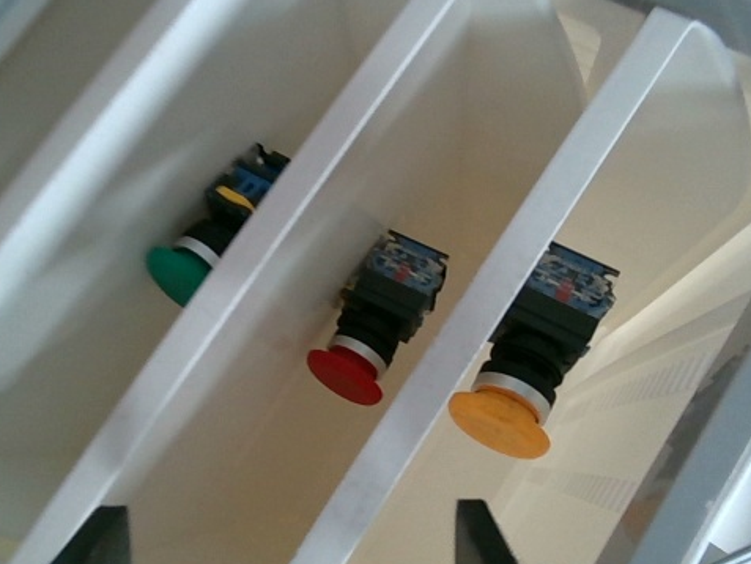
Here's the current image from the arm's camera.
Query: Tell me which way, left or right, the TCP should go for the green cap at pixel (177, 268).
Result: left
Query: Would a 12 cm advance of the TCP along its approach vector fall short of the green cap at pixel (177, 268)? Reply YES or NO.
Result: NO
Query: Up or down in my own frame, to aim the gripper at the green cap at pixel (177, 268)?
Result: up
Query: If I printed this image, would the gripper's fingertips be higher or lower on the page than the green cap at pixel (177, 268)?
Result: lower
